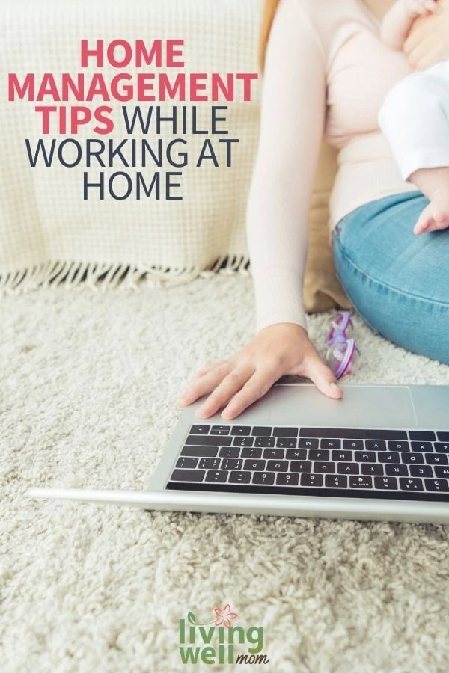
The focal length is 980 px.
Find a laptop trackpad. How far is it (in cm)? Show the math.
Pixel: (344, 409)
Opposite edges: (265, 404), (413, 409)
Size in pixels = √((413 − 265)² + (409 − 404)²) = 148 px
Physical size ≈ 13.6 cm
Depth = focal length × physical size ÷ size in pixels = 980 × 13.6 ÷ 148 = 90.1 cm
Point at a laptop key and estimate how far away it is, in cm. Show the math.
Pixel: (208, 440)
Opposite edges: (185, 440), (231, 441)
Size in pixels = √((231 − 185)² + (441 − 440)²) = 46 px
Physical size ≈ 4.0 cm
Depth = focal length × physical size ÷ size in pixels = 980 × 4.0 ÷ 46 = 85.2 cm
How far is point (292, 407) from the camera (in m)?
0.90
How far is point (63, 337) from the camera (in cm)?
119.3
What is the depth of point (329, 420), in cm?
87.5
